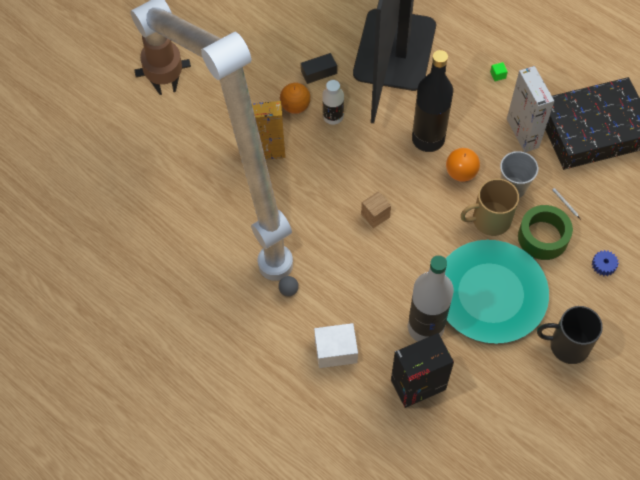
Which one is more in the foreground, the block at (498, 71) or the surface at (228, 459)?
Answer: the surface at (228, 459)
Which one is more in the foreground, the monitor at (404, 48) or the bottle at (430, 301)?
Answer: the bottle
Which one is more in the foreground, the surface at (560, 2) or the surface at (512, 335)?
Answer: the surface at (512, 335)
Which one is more in the foreground, the surface at (126, 2) or the surface at (582, 298)?
Answer: the surface at (582, 298)
